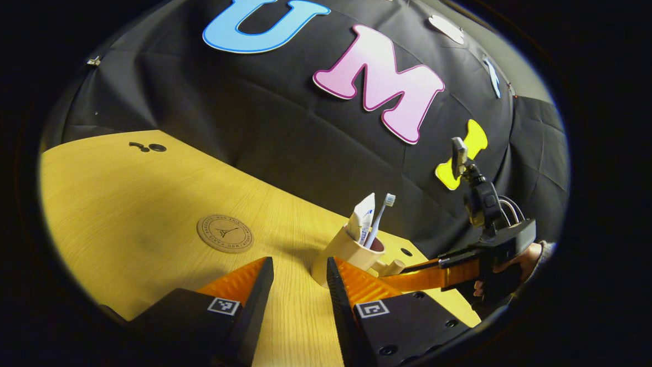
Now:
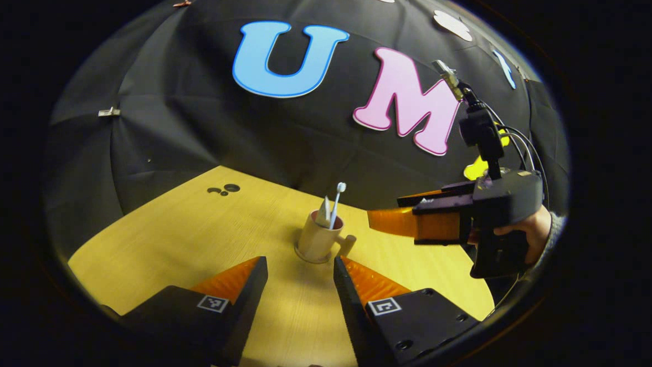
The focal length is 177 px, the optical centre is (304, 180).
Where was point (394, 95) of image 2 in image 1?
[364, 65]
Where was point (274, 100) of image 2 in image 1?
[230, 55]
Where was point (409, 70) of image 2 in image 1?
[386, 48]
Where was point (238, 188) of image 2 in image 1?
[164, 149]
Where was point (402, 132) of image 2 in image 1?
[368, 106]
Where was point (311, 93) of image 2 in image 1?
[271, 52]
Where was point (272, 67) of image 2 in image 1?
[242, 28]
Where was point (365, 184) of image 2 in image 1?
[317, 167]
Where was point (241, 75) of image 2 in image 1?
[209, 33]
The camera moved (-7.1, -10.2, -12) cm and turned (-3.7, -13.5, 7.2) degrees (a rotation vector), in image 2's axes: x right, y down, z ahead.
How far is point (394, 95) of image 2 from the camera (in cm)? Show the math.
In image 1: (364, 65)
Lens distortion: too large to triangulate
Depth by eye ≈ 41.1 cm
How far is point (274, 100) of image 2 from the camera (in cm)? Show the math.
In image 1: (230, 55)
Lens distortion: too large to triangulate
Depth by eye ≈ 46.4 cm
